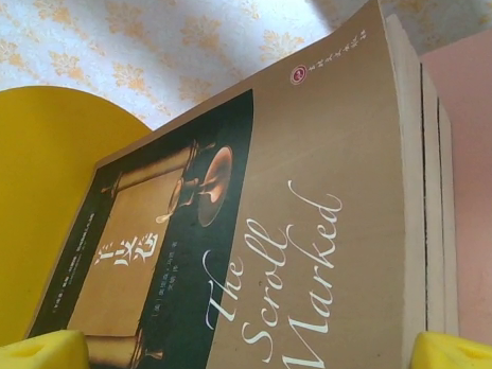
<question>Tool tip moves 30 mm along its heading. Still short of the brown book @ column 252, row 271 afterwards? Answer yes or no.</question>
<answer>Yes.</answer>
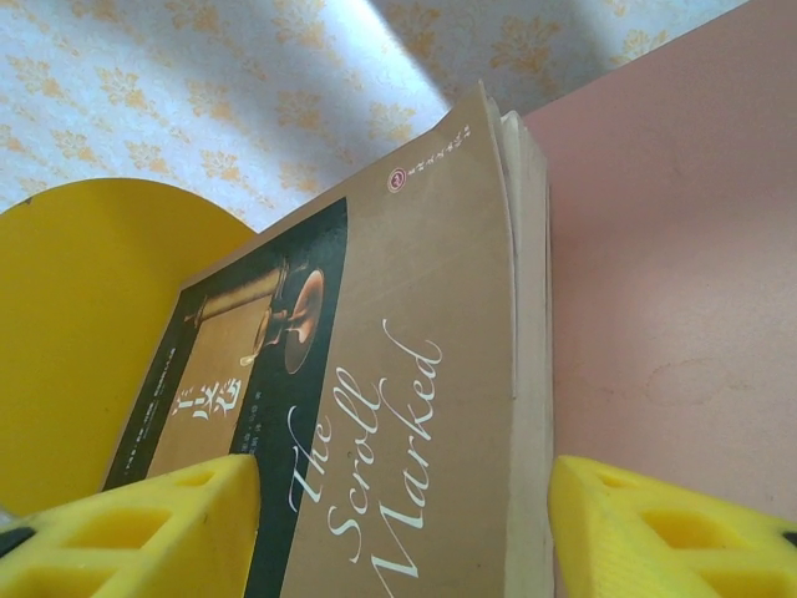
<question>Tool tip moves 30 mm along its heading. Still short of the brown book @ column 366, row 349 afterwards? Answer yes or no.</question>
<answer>Yes.</answer>
